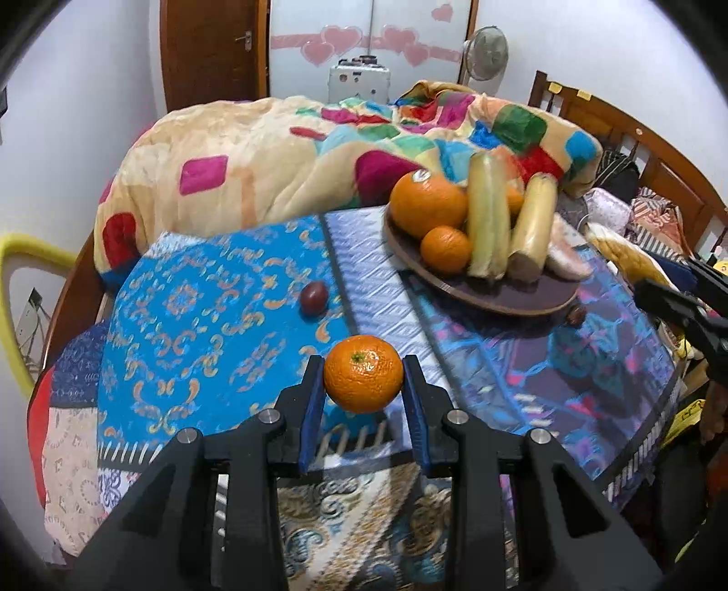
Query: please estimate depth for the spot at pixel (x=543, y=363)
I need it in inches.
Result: 6.4 inches
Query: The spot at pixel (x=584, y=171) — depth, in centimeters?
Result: 52.7 centimeters
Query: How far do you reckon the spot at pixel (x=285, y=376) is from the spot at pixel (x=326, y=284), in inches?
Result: 2.7 inches
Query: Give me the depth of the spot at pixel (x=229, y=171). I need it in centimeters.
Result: 39.7 centimeters
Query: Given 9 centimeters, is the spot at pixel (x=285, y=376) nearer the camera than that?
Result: No
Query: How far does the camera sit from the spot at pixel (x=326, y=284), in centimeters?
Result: 19.2 centimeters
